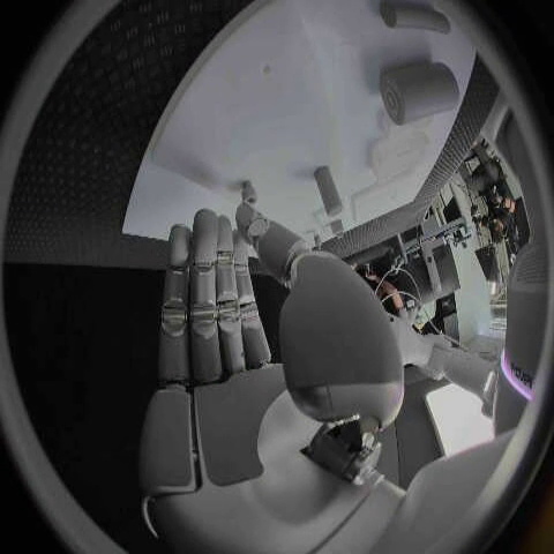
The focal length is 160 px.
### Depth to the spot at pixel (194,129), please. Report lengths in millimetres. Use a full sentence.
The photo places the spot at pixel (194,129) at a depth of 72 millimetres.

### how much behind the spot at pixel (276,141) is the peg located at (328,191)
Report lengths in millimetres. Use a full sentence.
Depth-wise, the peg located at (328,191) exceeds the spot at pixel (276,141) by 28 millimetres.

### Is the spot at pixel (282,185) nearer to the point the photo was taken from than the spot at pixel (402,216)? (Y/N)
Y

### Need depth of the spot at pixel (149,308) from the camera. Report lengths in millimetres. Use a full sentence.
The estimated depth of the spot at pixel (149,308) from the camera is 235 millimetres.

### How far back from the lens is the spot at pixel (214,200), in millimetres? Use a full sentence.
The photo places the spot at pixel (214,200) at a depth of 140 millimetres.

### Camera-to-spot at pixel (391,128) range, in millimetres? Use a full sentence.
From the lens, the spot at pixel (391,128) is about 98 millimetres away.

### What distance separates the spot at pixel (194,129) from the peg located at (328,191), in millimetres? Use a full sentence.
The direct distance between the spot at pixel (194,129) and the peg located at (328,191) works out to 113 millimetres.

